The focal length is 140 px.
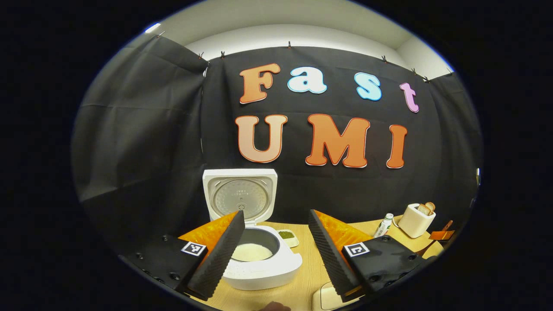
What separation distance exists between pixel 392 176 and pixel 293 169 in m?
0.608

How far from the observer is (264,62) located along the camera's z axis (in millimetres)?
736

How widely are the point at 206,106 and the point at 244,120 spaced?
353 mm

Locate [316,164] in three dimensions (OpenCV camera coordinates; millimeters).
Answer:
(207, 42, 705)

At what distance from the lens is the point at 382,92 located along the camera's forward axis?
1.832ft

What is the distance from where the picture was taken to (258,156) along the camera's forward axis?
0.810 m

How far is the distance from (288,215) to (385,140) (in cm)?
76.7

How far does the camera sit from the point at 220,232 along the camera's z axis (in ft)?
0.310

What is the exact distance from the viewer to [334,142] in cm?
66.3

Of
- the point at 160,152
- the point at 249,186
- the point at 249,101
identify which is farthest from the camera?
the point at 249,101

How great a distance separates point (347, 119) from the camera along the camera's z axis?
2.092 feet

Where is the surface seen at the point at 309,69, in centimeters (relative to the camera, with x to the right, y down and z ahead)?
(19.9, -61.3, 66.4)

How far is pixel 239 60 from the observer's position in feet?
2.538

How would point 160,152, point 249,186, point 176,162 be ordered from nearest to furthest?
point 249,186 < point 160,152 < point 176,162

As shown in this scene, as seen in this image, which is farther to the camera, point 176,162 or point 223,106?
point 223,106

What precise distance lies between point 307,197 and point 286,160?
273 millimetres

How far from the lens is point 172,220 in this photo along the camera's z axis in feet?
1.841

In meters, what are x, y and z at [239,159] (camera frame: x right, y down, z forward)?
(-0.239, 0.013, 0.870)

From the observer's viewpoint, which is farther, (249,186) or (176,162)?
(176,162)

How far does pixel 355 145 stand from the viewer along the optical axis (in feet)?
2.102

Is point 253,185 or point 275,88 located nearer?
point 253,185

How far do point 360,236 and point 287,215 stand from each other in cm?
78.6
